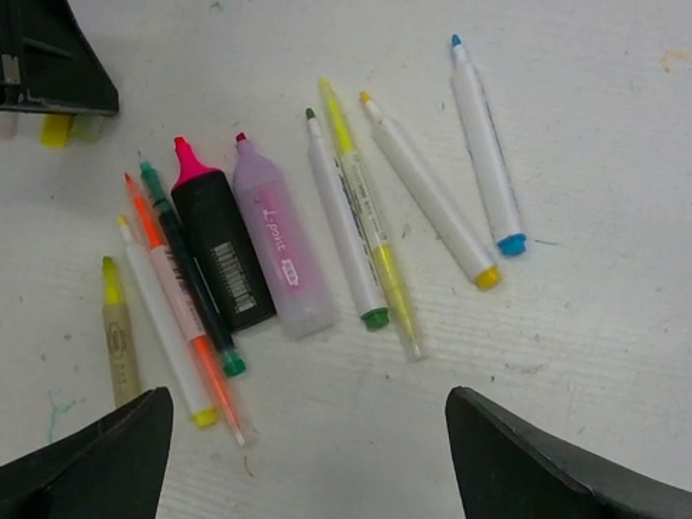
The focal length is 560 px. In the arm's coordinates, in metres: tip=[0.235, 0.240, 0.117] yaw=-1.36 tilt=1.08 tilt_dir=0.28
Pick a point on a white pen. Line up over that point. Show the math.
White pen: pixel (483, 147)
Where the gripper would land: (344, 402)
Gap right in the image ≈ 0.067 m
Gap up in the image ≈ 0.116 m
Image right, in the arm's axes = (cos(yaw), sin(yaw)) = (cos(-1.36), sin(-1.36)) = (0.209, -0.978)
Image up, in the arm's axes = (-sin(yaw), cos(yaw)) = (0.978, 0.209)
Move = gap right × image right + gap up × image up = 0.067 × (0.209, -0.978) + 0.116 × (0.978, 0.209) = (0.127, -0.041) m
New position = tip + move = (0.235, 0.240) + (0.127, -0.041) = (0.362, 0.199) m
Distance to move = √(0.127² + (-0.041)²) = 0.133 m
Already lined up (within 0.02 m)? 0.133 ≥ 0.02, so no
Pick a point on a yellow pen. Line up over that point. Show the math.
Yellow pen: pixel (351, 159)
Where the gripper would land: (344, 402)
Gap right in the image ≈ 0.006 m
Gap up in the image ≈ 0.112 m
Image right, in the arm's axes = (cos(yaw), sin(yaw)) = (cos(-1.36), sin(-1.36)) = (0.209, -0.978)
Image up, in the arm's axes = (-sin(yaw), cos(yaw)) = (0.978, 0.209)
Move = gap right × image right + gap up × image up = 0.006 × (0.209, -0.978) + 0.112 × (0.978, 0.209) = (0.111, 0.018) m
New position = tip + move = (0.235, 0.240) + (0.111, 0.018) = (0.346, 0.258) m
Distance to move = √(0.111² + 0.018²) = 0.112 m
Already lined up (within 0.02 m)? 0.112 ≥ 0.02, so no
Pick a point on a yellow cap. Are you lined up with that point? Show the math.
Yellow cap: pixel (491, 276)
Where the gripper would land: (344, 402)
Gap right in the image ≈ 0.066 m
Gap up in the image ≈ 0.053 m
Image right, in the arm's axes = (cos(yaw), sin(yaw)) = (cos(-1.36), sin(-1.36)) = (0.209, -0.978)
Image up, in the arm's axes = (-sin(yaw), cos(yaw)) = (0.978, 0.209)
Move = gap right × image right + gap up × image up = 0.066 × (0.209, -0.978) + 0.053 × (0.978, 0.209) = (0.066, -0.053) m
New position = tip + move = (0.235, 0.240) + (0.066, -0.053) = (0.301, 0.187) m
Distance to move = √(0.066² + (-0.053)²) = 0.085 m
Lined up (within 0.02 m)? 0.085 ≥ 0.02, so no
